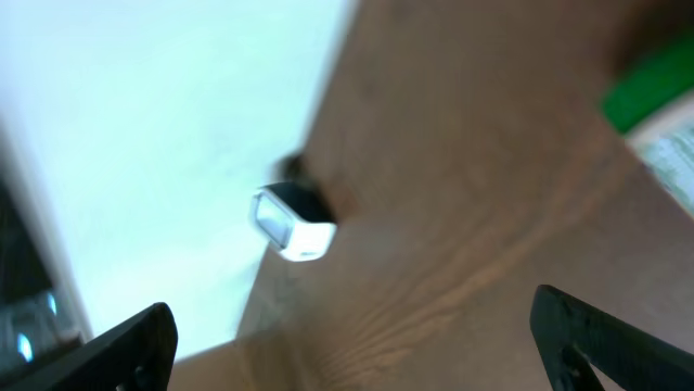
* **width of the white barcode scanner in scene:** 5.6 inches
